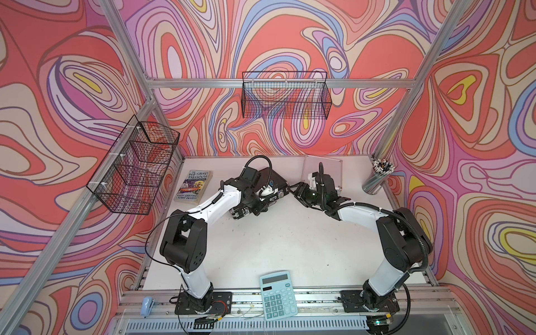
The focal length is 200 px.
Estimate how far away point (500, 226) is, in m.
0.59
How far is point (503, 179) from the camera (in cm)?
57.9
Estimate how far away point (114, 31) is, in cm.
73.5
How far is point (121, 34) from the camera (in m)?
0.74
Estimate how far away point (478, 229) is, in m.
0.65
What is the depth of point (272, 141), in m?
1.19
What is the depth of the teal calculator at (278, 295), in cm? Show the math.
Edge pixels: (261, 298), (294, 292)
Physical size ≈ 12.1 cm
Size in pixels = √((294 - 261)² + (298 - 292)²) = 34 px
Depth = focal length × physical size / size in pixels = 200 × 12.1 / 34 = 71.2 cm
